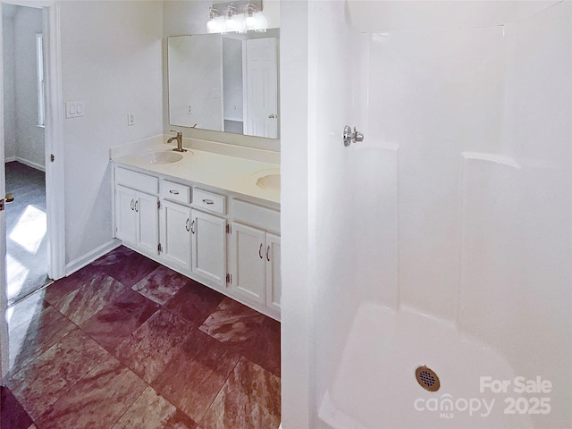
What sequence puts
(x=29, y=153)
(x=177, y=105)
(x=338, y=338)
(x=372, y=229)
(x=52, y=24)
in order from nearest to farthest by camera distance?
(x=338, y=338), (x=372, y=229), (x=52, y=24), (x=177, y=105), (x=29, y=153)

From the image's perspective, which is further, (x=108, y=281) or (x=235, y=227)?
(x=108, y=281)

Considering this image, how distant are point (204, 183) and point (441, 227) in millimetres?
1290

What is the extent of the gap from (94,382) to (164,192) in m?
1.17

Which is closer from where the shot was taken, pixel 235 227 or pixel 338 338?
pixel 338 338

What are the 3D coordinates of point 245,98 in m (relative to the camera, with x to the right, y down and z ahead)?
(-0.27, -0.78, 2.55)

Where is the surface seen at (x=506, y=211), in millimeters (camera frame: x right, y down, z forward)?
(910, -13, 1570)

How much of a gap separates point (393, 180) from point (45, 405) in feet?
6.00

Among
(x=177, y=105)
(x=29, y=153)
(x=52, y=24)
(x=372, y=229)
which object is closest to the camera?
(x=372, y=229)

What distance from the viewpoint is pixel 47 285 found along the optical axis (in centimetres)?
252

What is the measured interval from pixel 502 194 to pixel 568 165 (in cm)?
45

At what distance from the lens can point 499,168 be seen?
1.59 m

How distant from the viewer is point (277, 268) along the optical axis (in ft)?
6.59

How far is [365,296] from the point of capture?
1.98 metres

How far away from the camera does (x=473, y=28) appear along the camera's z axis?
5.14 feet

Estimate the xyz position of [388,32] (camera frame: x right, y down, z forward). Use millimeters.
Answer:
(467, -830, 1734)

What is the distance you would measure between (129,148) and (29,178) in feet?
9.71

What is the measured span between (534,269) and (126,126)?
9.00 feet

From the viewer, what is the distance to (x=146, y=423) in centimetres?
150

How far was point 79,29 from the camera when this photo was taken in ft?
8.09

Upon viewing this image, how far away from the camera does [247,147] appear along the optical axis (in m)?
2.68

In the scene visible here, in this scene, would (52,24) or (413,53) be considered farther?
(52,24)

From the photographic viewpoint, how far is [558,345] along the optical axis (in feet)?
3.92
